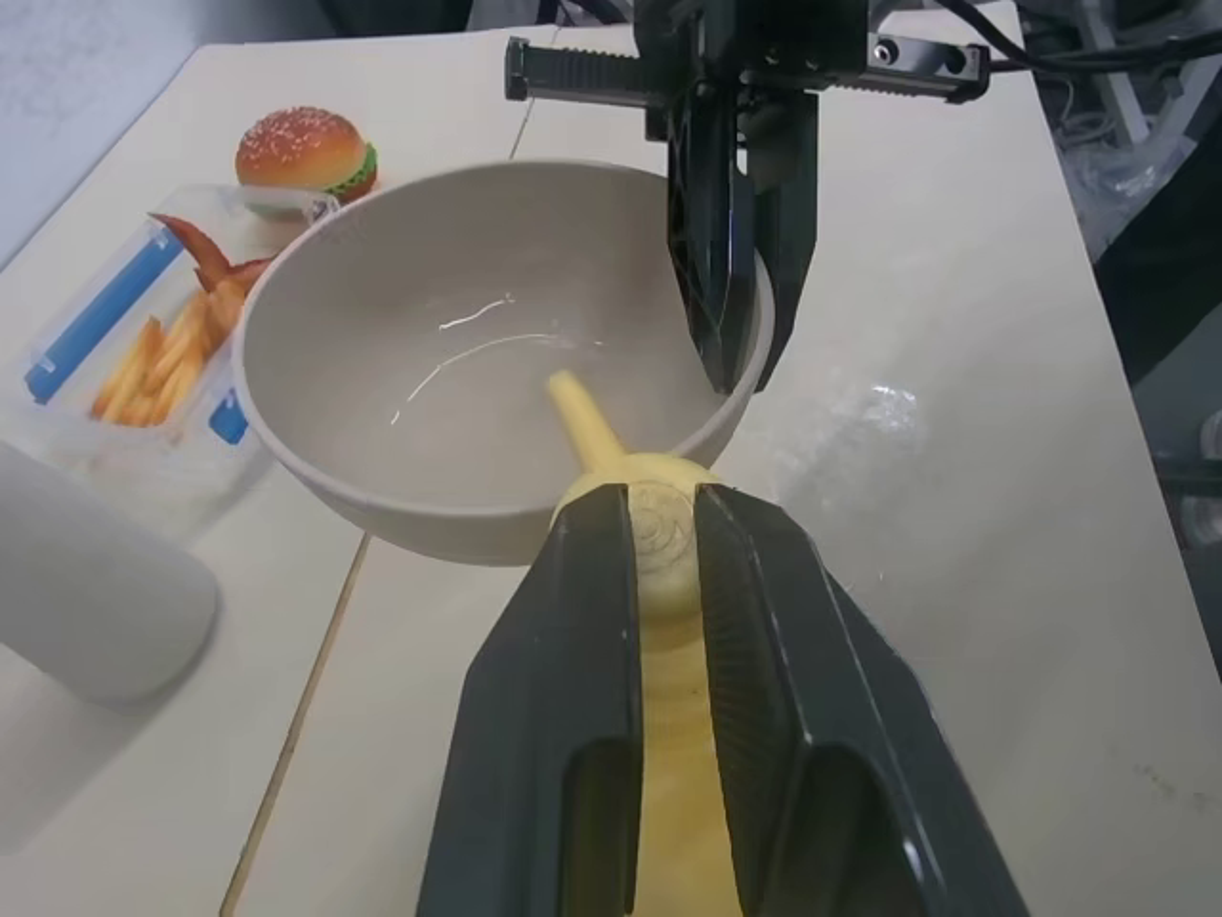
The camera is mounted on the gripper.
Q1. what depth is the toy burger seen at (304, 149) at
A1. 457 millimetres

